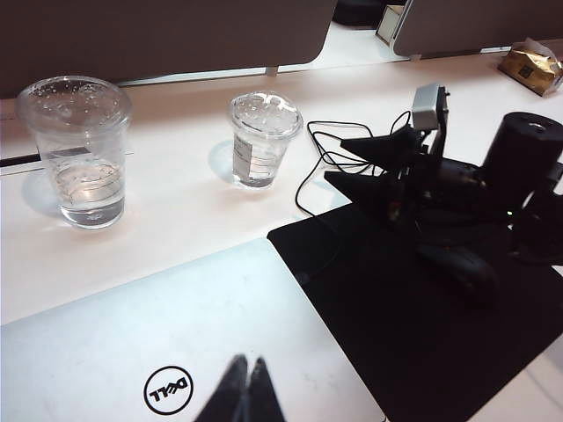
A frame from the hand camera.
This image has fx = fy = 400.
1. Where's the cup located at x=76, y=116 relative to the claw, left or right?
left
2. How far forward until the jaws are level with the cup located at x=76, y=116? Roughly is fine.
about 29 cm
